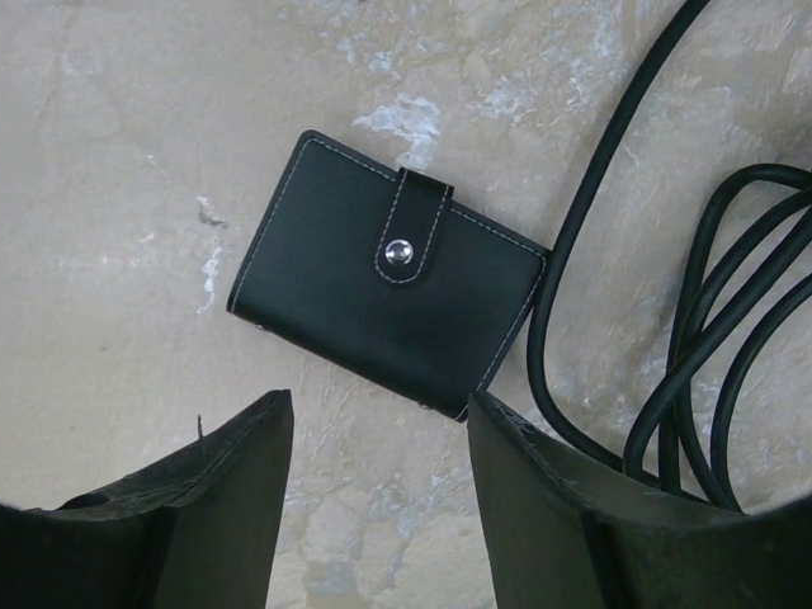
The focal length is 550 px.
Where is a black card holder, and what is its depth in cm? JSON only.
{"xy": [386, 278], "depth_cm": 20.0}
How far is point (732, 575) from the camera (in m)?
0.04
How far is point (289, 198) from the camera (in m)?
0.20
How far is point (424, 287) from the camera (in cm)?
20.3
